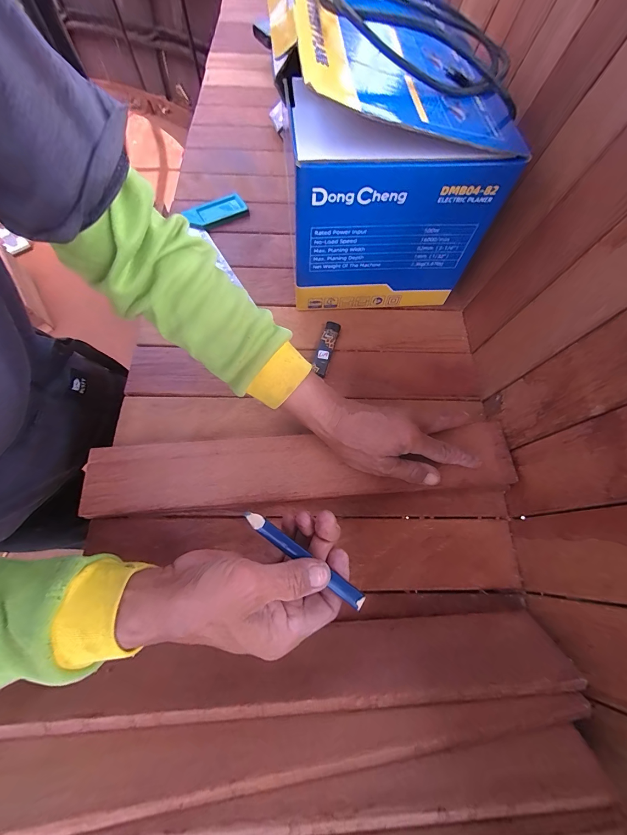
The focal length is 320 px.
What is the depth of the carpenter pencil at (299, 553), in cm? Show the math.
Edge pixels: (245, 514), (363, 605)
Physical span across the view ≈ 10.8 cm
Apparent span = √((363 − 245)² + (605 − 514)²) = 149 px
Depth = focal length × physical span ÷ apparent span = 320 × 10.8 ÷ 149 = 23.2 cm
